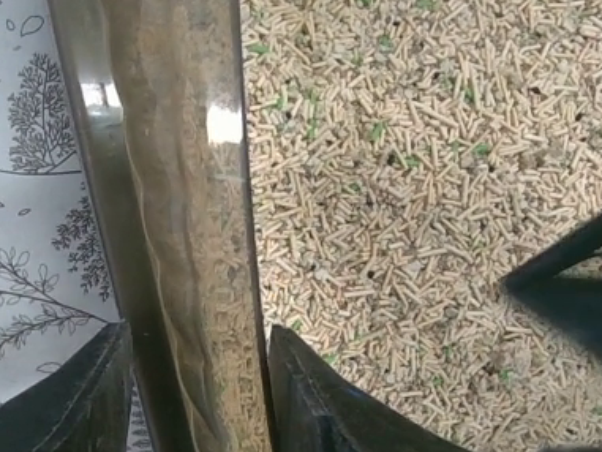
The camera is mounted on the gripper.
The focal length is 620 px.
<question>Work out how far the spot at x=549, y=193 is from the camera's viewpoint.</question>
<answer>The range from the camera to the spot at x=549, y=193 is 0.248 m.</answer>
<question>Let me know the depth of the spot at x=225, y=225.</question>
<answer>The range from the camera to the spot at x=225, y=225 is 0.121 m.</answer>
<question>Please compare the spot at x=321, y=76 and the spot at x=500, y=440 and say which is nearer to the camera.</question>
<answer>Of the spot at x=500, y=440 and the spot at x=321, y=76, the one nearer the lens is the spot at x=321, y=76.</answer>
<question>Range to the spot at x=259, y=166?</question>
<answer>The photo places the spot at x=259, y=166 at a depth of 0.207 m.</answer>
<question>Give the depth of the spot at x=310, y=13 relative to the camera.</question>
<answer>From the viewpoint of this photo, the spot at x=310, y=13 is 0.209 m away.</answer>
